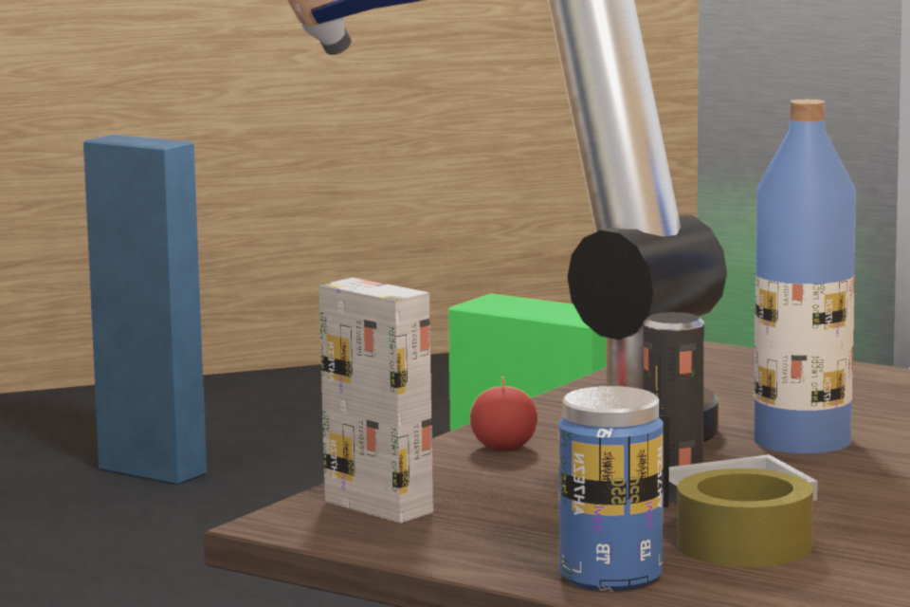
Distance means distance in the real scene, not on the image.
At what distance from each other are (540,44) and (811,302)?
3636 millimetres

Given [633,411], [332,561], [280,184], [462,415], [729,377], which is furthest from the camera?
[280,184]

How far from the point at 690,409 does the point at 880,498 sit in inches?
7.19

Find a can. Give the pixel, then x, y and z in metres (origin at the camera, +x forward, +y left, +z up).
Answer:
(677,379), at (2.157, -0.192, -0.066)

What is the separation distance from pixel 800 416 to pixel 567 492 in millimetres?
420

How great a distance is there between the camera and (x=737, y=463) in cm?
215.5

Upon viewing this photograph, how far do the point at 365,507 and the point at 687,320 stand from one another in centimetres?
32.9

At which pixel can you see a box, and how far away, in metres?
(376, 398), 2.043 metres

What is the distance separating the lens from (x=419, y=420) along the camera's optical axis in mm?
2047

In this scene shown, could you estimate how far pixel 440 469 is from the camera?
7.218 feet

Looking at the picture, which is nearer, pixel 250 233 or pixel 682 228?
pixel 682 228

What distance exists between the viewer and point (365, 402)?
2.05 meters

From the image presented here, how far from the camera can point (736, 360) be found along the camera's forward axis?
8.442 ft

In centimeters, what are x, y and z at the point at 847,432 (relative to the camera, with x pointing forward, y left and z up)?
(225.2, -35.5, -11.6)

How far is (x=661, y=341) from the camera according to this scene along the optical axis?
215.3cm

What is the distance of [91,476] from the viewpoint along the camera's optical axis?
4.91m

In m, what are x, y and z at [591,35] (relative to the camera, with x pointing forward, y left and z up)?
(2.235, -0.123, 0.240)

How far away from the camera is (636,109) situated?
224.0 centimetres

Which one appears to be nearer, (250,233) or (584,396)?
(584,396)
